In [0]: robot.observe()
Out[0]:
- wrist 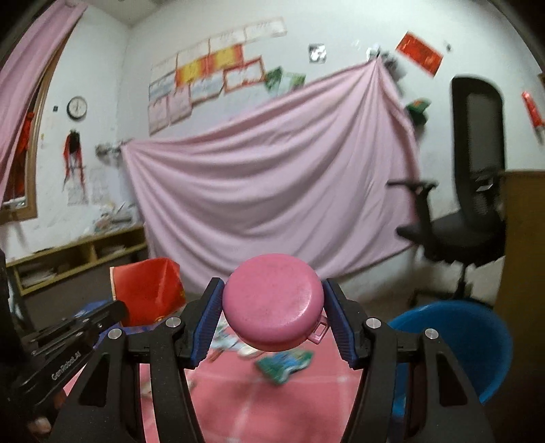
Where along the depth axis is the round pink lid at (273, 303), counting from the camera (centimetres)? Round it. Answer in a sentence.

From the lens, the round pink lid at (273, 303) is about 9cm away.

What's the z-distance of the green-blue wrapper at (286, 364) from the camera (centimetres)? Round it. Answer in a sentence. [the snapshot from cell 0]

The z-distance from the camera to the green-blue wrapper at (286, 364) is 23cm.

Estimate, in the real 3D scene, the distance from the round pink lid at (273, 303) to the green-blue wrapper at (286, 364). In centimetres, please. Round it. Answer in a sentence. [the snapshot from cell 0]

The straight-line distance between the round pink lid at (273, 303) and the green-blue wrapper at (286, 364) is 20cm.

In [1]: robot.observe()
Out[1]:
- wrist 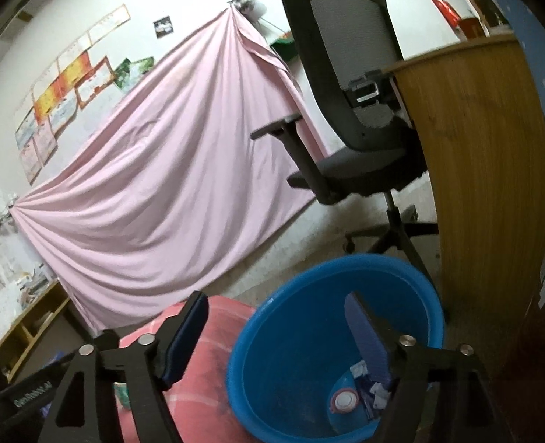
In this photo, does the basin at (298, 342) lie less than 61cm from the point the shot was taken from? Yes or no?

Yes

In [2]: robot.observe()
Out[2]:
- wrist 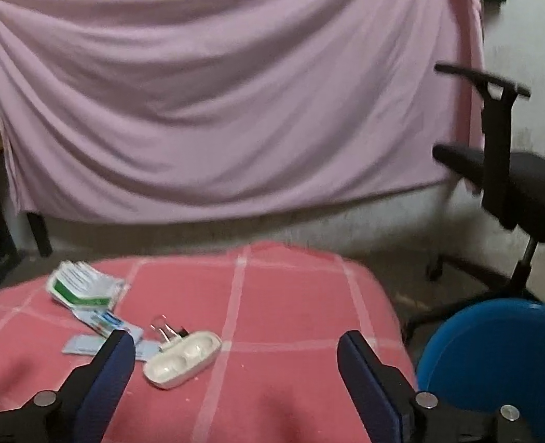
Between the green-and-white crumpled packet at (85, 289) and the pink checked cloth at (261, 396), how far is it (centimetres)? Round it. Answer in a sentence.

A string stretched from the pink checked cloth at (261, 396) to the green-and-white crumpled packet at (85, 289) would measure 19cm.

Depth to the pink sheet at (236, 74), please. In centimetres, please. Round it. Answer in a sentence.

Seen from the camera, the pink sheet at (236, 74) lies at a depth of 88cm.

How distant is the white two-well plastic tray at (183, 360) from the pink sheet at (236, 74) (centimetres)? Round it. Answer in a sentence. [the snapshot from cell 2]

The white two-well plastic tray at (183, 360) lies at a distance from the pink sheet at (236, 74) of about 87cm.

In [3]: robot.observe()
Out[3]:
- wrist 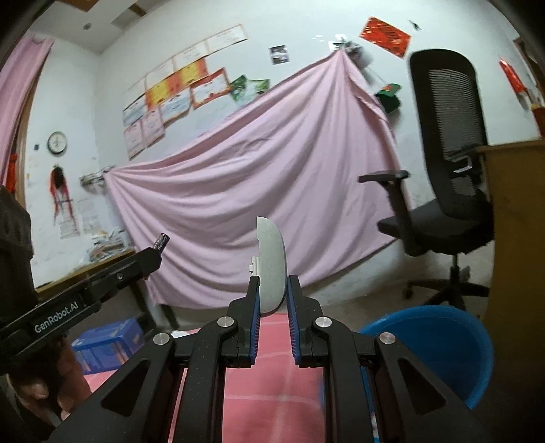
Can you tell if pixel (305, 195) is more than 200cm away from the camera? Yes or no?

No

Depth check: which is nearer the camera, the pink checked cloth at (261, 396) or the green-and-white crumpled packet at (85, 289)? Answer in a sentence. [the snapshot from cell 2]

Comparing how far the pink checked cloth at (261, 396) and the green-and-white crumpled packet at (85, 289) are from the camera, the nearer is the pink checked cloth.

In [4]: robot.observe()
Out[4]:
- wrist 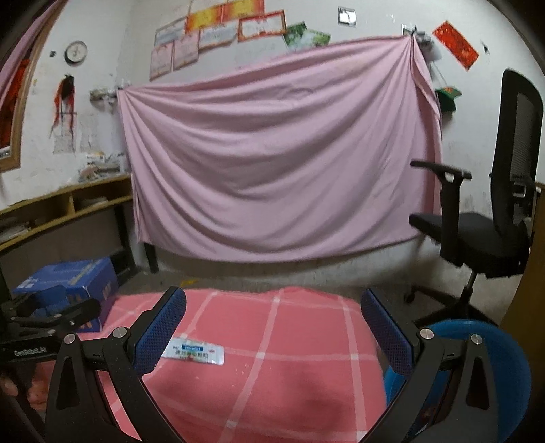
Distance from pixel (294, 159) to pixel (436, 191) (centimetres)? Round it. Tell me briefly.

The distance separating pixel (436, 191) and pixel (294, 159) is roughly 72cm.

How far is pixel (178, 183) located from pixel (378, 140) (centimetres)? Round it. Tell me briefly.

Straight-line distance, pixel (178, 183) to pixel (378, 140): 103cm.

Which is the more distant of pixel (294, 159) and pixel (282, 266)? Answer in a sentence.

Between pixel (282, 266) and pixel (294, 159), the one that lies farther from the camera is pixel (282, 266).

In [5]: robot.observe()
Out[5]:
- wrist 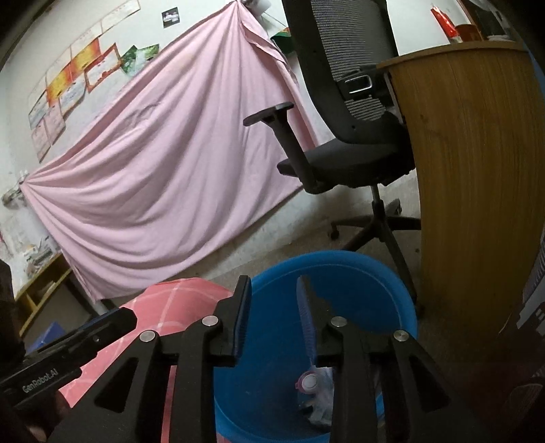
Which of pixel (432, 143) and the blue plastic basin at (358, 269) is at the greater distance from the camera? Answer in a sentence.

In this photo, of pixel (432, 143) and the blue plastic basin at (358, 269), the more distant one is pixel (432, 143).

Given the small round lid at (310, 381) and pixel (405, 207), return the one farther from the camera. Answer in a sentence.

Of the small round lid at (310, 381) and pixel (405, 207), the camera is farther from pixel (405, 207).

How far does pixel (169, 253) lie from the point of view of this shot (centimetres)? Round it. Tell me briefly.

The z-distance from the camera to pixel (169, 253) is 103cm.

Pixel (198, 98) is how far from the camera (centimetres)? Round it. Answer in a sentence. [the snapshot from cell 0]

Relative to the camera, pixel (198, 98) sits at a depth of 113cm.

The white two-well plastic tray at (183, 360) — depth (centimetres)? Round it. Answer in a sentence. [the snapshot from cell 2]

The depth of the white two-well plastic tray at (183, 360) is 19cm.

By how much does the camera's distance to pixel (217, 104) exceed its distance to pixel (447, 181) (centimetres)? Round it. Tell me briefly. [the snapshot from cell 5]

Along the optical axis, pixel (217, 104) lies beyond pixel (447, 181) by 55cm.

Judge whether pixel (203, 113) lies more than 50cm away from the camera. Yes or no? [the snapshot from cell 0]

Yes

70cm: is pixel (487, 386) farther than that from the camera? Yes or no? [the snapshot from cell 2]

No

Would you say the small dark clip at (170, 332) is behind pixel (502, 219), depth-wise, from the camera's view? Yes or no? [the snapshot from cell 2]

No

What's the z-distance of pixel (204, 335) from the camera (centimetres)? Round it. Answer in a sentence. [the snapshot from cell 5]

Seen from the camera, pixel (204, 335) lies at a depth of 7cm.

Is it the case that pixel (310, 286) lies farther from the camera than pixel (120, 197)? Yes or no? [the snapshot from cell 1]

No

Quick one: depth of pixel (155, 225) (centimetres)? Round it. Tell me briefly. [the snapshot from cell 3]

The distance from the camera to pixel (155, 225) is 121cm.

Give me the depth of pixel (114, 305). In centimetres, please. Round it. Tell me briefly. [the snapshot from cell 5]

The image puts pixel (114, 305) at a depth of 116cm.

